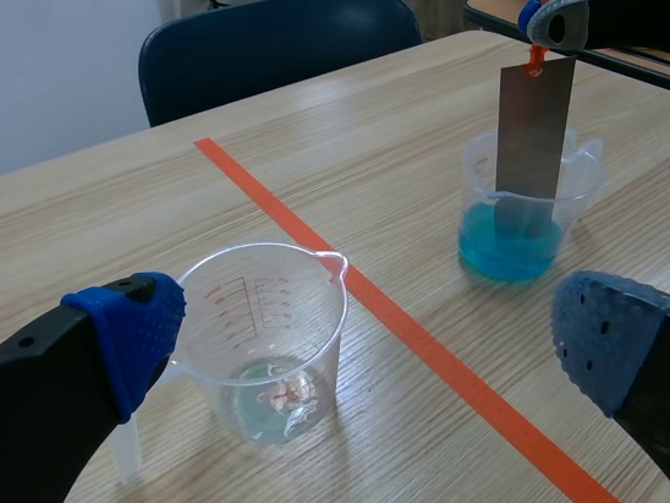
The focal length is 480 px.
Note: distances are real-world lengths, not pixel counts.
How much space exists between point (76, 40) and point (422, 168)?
4.001 feet

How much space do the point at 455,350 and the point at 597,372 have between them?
23.6 centimetres

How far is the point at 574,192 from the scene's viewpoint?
14.10 inches

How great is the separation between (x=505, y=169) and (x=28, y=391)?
0.33 meters

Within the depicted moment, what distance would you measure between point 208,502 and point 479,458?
151mm

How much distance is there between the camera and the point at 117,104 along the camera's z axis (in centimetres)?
148.3

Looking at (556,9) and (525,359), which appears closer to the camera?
(556,9)

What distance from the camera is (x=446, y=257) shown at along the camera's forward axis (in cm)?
39.0

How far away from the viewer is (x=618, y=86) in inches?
24.93

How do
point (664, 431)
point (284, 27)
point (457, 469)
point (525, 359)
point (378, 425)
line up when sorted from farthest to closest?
point (284, 27), point (525, 359), point (378, 425), point (457, 469), point (664, 431)

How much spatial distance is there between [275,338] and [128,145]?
343 mm

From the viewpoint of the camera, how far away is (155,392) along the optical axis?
299 millimetres

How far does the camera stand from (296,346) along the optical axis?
0.31m

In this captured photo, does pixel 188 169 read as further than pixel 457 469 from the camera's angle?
Yes

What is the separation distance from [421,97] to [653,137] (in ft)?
0.86

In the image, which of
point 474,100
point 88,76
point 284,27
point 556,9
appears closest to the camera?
point 556,9

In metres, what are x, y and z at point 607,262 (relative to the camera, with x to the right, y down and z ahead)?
(0.218, 0.009, 0.385)

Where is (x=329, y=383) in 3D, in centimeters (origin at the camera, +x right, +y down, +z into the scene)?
(-0.3, 7.3, 26.3)

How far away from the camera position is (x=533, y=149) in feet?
1.07

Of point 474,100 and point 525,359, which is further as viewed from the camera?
point 474,100

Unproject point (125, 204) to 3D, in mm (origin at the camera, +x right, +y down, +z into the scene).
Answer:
(-197, -44, 451)

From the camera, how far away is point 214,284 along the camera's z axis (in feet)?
0.90

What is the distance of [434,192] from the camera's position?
0.46 meters
